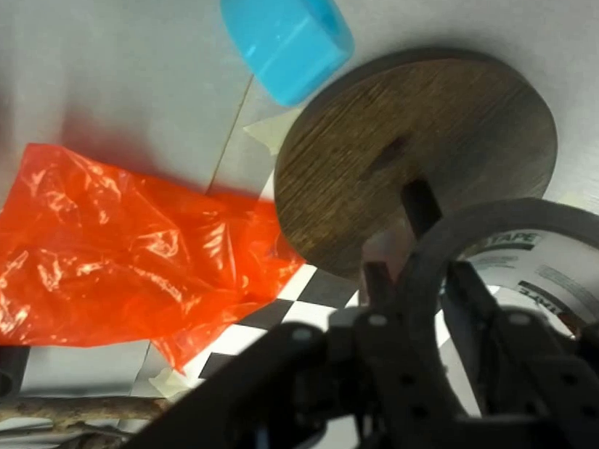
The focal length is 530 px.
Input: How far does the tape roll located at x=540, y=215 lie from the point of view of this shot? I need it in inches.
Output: 7.1 inches
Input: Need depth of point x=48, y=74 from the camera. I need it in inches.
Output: 10.0 inches
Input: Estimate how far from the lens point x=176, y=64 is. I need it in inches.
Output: 10.2 inches
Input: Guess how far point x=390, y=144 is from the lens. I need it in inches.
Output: 11.6 inches
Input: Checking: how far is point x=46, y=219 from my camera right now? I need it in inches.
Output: 10.9 inches
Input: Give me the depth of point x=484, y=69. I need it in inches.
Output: 10.6 inches
